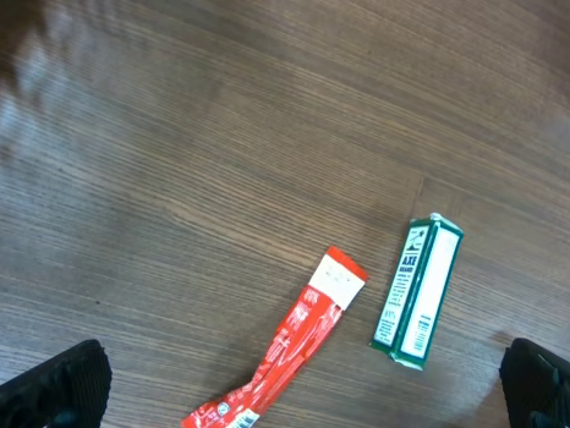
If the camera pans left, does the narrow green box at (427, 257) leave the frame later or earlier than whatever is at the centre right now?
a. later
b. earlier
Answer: b.
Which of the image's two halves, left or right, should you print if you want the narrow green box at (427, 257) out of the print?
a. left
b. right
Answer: a.
